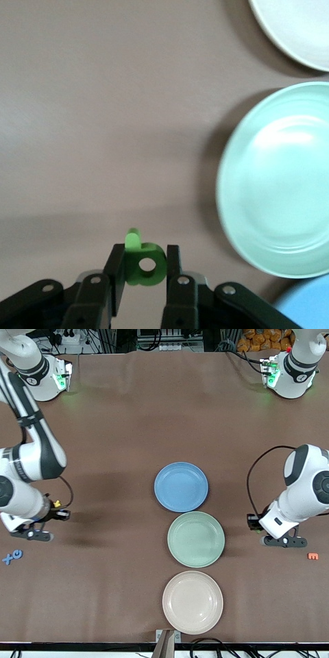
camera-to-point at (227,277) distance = 11.3 inches
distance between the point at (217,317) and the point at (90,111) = 7.8 inches
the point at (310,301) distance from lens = 11.8 inches
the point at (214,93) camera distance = 10.3 inches
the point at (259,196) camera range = 11.0 inches
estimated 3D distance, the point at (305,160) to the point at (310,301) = 6.4 inches
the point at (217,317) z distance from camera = 4.2 inches
